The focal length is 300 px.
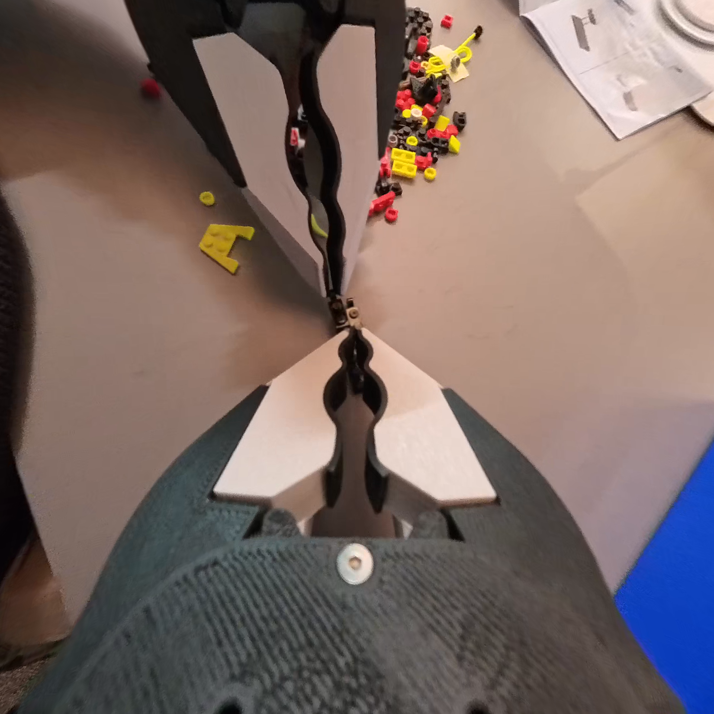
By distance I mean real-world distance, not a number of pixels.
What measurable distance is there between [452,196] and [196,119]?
16.1 centimetres

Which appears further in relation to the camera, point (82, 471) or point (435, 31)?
point (435, 31)

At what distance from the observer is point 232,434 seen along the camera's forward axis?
78 mm

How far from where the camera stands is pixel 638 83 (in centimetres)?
24.5

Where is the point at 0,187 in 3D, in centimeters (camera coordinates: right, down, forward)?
(-20.4, -9.7, 17.1)

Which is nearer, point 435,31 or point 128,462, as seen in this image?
point 128,462

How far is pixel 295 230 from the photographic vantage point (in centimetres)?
13.1

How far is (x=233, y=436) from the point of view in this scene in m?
0.08

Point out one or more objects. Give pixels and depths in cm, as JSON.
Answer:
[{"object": "silver screw", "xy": [354, 563], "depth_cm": 5.3}]

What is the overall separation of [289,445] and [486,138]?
0.26 meters

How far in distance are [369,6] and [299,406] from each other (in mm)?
139

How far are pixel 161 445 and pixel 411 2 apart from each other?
37.1 centimetres

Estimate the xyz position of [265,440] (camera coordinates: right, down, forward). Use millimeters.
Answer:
(-23, 21, 76)

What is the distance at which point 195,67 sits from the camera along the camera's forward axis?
95mm

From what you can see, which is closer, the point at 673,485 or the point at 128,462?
the point at 128,462

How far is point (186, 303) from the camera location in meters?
0.17

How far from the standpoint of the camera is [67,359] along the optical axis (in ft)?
0.51

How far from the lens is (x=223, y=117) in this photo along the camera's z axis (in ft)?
0.34
